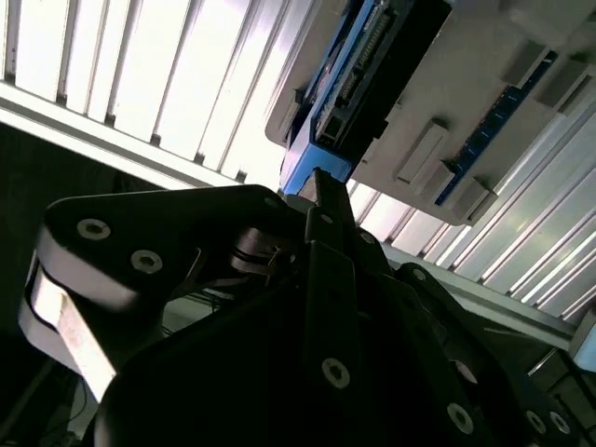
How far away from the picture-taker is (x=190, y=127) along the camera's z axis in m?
0.312

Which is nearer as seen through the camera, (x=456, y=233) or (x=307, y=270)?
(x=307, y=270)

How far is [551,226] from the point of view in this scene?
357mm

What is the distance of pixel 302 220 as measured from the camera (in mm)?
120

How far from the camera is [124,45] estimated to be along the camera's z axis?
279 millimetres

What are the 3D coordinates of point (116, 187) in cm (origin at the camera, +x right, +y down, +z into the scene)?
(-60.5, -11.3, 123.3)

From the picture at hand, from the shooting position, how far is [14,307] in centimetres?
154.6

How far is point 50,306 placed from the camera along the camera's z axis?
7.7 centimetres

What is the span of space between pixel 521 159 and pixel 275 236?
299mm

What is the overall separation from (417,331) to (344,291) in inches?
0.75

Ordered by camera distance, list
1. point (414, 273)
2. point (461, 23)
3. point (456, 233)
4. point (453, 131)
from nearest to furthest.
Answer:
point (414, 273), point (461, 23), point (453, 131), point (456, 233)

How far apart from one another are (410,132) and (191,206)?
24.8 centimetres

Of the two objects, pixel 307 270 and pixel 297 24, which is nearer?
pixel 307 270

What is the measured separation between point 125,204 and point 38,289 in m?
0.025

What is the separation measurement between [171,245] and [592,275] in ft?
1.522

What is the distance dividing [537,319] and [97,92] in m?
0.507

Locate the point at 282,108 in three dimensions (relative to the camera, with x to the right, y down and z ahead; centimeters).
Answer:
(-1.1, -9.0, 29.5)

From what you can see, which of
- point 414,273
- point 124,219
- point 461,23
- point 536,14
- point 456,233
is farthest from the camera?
point 456,233

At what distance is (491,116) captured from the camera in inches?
11.32

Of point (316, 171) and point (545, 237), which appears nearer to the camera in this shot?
point (316, 171)

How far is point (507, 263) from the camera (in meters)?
0.380

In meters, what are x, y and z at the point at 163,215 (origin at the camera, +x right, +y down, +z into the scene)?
(-0.032, -0.001, 0.089)

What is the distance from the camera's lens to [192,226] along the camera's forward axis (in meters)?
0.092
